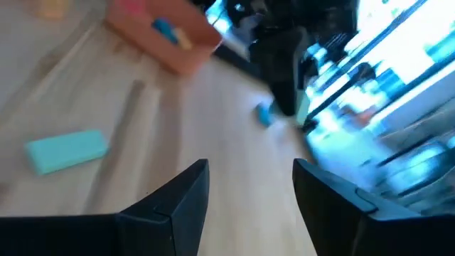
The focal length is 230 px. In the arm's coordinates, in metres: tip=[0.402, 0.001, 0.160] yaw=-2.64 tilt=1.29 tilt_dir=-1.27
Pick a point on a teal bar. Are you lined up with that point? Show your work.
Teal bar: at (66, 151)
Where the gripper would land if lowered vertically: below the image
Error right in the image ~ -0.097 m
Error up in the image ~ 0.081 m
Image right, in the arm's axes = (cos(yaw), sin(yaw)) = (cos(-2.64), sin(-2.64)) = (-0.877, -0.481)
Image up, in the arm's axes = (-sin(yaw), cos(yaw)) = (0.481, -0.877)
Move = error right * image right + error up * image up = -0.097 * (-0.877, -0.481) + 0.081 * (0.481, -0.877) = (0.124, -0.024) m
Target = tip + move = (0.402, 0.001) + (0.124, -0.024) = (0.526, -0.023) m
Length of the move = sqrt(0.124**2 + (-0.024)**2) = 0.126 m
Lined up (within 0.02 m)? 0.126 >= 0.02, so no
